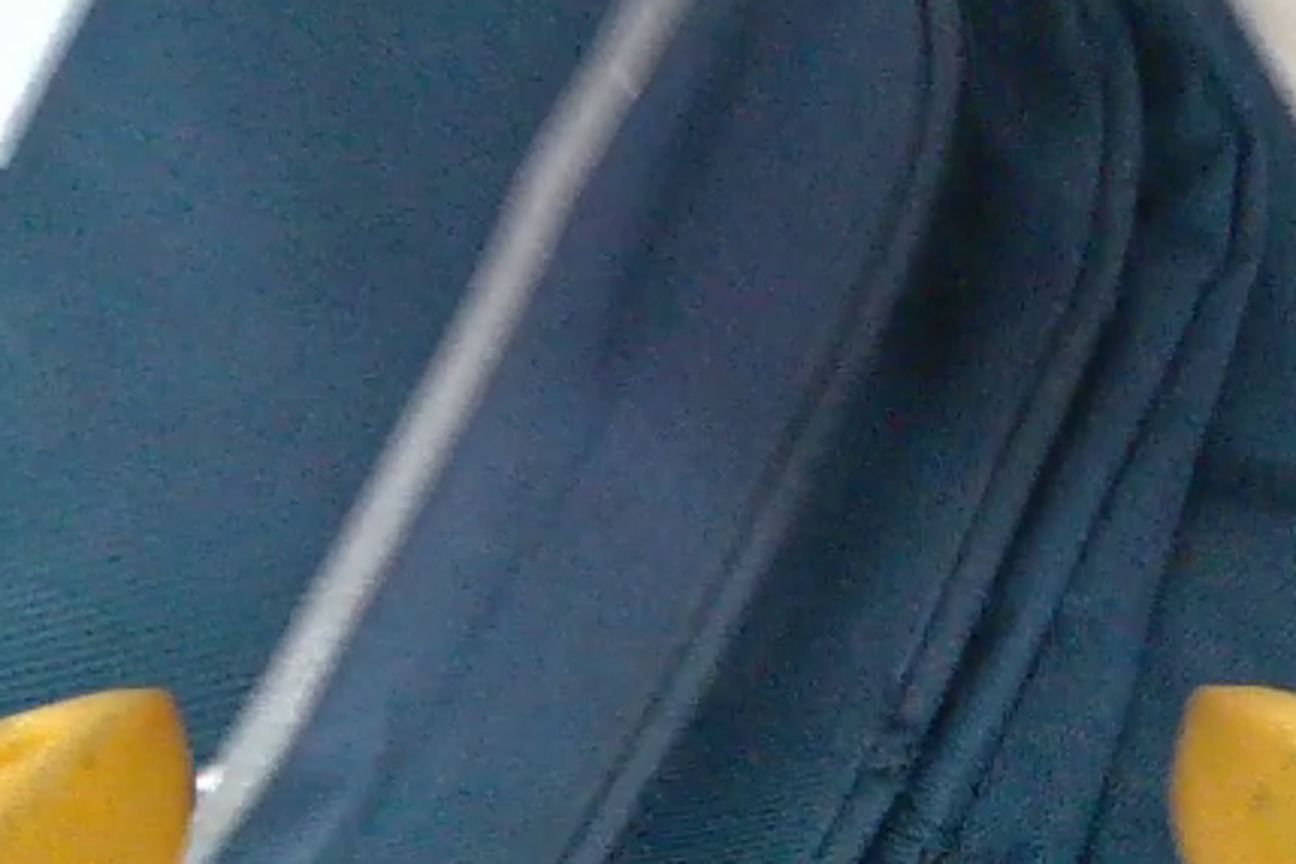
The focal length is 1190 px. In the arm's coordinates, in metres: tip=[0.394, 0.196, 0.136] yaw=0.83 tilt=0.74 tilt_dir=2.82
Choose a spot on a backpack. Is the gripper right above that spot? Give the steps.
Backpack: at (587, 249)
Where the gripper would land: (869, 667)
Gap right in the picture ≈ -0.037 m
Gap up in the picture ≈ 0.058 m
Picture right, in the arm's axes = (cos(yaw), sin(yaw)) = (cos(0.83), sin(0.83)) = (0.675, 0.738)
Picture up, in the arm's axes = (-sin(yaw), cos(yaw)) = (-0.738, 0.675)
Move = gap right · picture right + gap up · picture up = -0.037 · (0.675, 0.738) + 0.058 · (-0.738, 0.675) = (-0.068, 0.012) m
Goal = tip + move = (0.394, 0.196) + (-0.068, 0.012) = (0.326, 0.208) m
Length of the move = √((-0.068)² + 0.012²) = 0.069 m
Lined up (within 0.02 m)? 0.069 ≥ 0.02, so no
